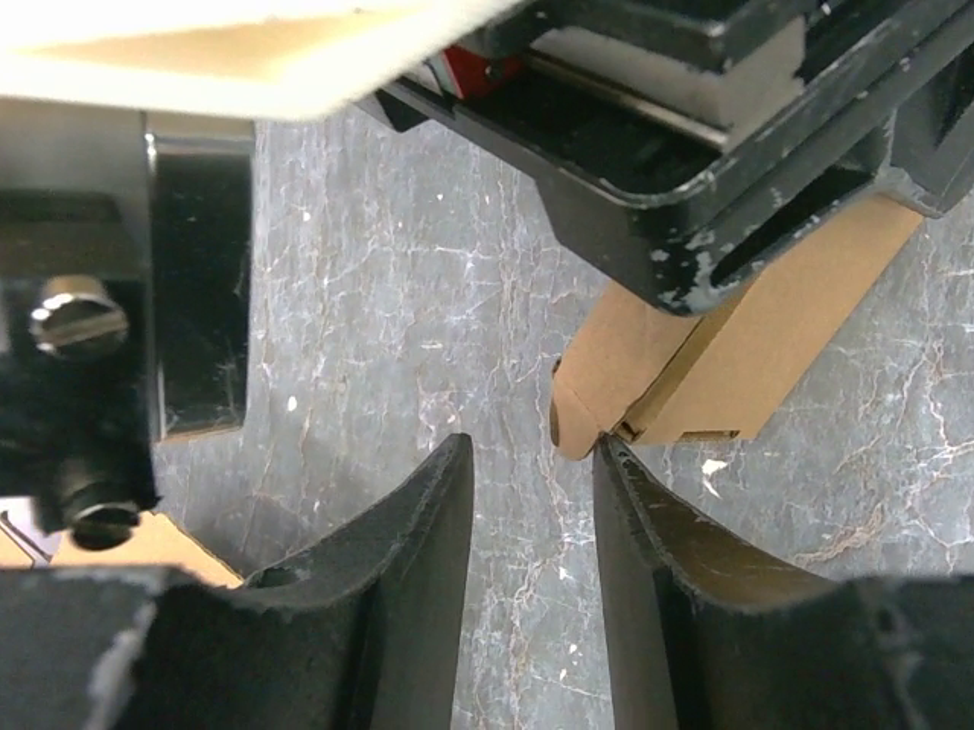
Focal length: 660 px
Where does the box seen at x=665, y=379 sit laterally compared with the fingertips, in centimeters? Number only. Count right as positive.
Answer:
+2.7
